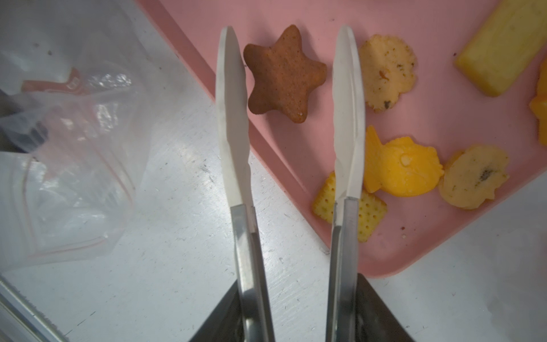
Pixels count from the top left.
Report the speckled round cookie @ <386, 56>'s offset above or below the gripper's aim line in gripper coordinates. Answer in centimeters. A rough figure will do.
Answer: up: 10
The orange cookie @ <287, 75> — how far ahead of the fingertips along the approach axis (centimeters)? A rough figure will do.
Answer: 8
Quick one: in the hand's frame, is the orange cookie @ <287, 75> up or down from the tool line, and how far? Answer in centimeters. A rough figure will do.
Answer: up: 9
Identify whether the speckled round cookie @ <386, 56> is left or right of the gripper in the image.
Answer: right
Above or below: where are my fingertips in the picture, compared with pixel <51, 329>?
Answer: above
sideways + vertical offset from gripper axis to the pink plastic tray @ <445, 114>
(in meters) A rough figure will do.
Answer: right: 0.11 / up: 0.06
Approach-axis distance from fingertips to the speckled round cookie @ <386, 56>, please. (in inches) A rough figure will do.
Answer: 3
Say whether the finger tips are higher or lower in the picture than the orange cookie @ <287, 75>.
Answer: lower
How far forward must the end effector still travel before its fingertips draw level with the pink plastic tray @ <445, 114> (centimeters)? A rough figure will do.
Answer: 8
